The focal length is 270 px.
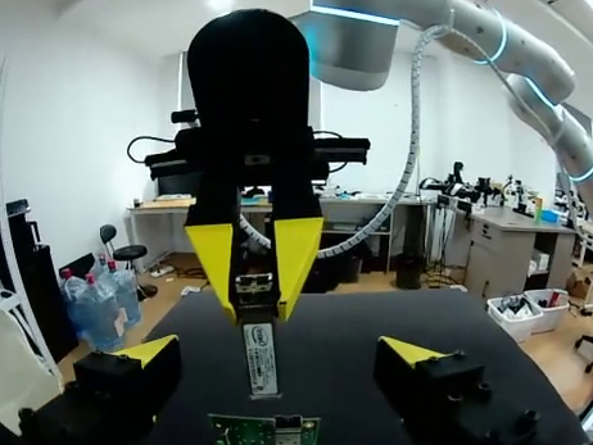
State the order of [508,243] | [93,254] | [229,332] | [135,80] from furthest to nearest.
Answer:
[135,80]
[93,254]
[508,243]
[229,332]

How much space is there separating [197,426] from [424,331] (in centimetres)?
40.2

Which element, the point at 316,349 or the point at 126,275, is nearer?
the point at 316,349

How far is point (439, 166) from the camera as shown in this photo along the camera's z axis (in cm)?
265.1

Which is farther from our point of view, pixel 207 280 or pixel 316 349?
pixel 207 280

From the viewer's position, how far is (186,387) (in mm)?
297

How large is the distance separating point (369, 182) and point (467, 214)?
119.1 centimetres

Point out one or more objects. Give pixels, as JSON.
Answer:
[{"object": "module", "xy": [261, 358]}]

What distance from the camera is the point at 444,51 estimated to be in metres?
2.32

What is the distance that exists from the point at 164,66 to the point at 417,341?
374.2 centimetres

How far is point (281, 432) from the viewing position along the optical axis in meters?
0.11

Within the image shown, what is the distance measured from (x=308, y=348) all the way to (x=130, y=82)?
10.162ft

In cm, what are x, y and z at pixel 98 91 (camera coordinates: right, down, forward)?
(-178.9, -126.8, 178.3)

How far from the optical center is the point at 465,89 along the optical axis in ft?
7.83

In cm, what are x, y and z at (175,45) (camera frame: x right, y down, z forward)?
(-133.4, -208.1, 239.2)

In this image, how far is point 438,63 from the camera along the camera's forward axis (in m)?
2.40

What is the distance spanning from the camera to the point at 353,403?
11.10 inches

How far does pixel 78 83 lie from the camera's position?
4.988 feet
